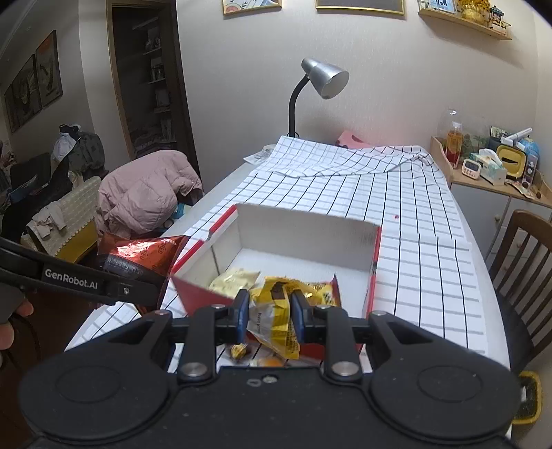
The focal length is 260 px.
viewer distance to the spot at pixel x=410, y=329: 74mm
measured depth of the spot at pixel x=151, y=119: 3092mm
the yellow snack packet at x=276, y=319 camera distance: 127mm
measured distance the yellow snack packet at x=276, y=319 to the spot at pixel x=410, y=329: 70mm
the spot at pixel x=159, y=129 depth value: 3180mm
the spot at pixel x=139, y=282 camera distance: 172mm
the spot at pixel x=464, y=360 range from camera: 49mm
